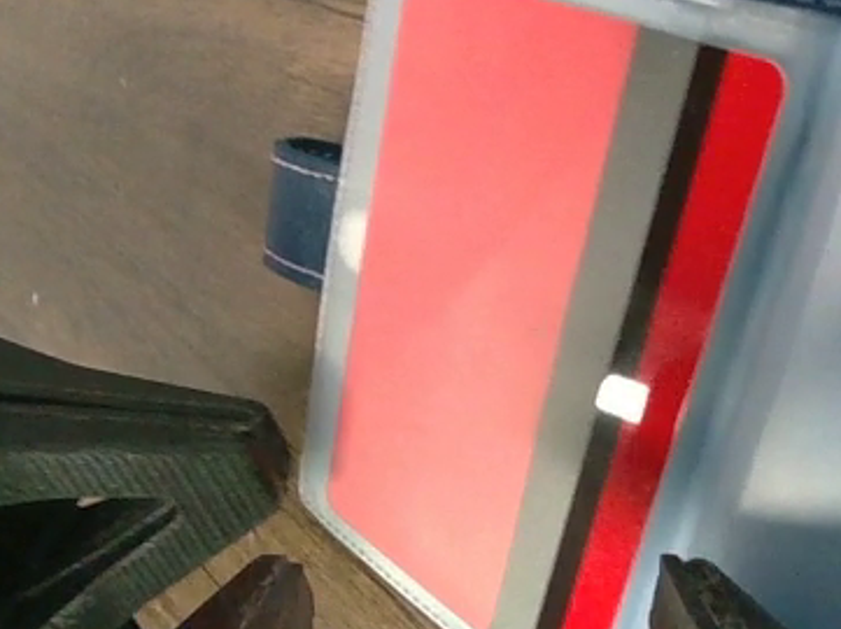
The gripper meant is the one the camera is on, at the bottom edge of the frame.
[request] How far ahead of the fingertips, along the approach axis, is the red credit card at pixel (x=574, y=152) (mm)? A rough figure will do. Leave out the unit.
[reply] 29
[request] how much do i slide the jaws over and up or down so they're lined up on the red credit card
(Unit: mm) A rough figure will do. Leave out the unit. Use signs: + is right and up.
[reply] 10, 41
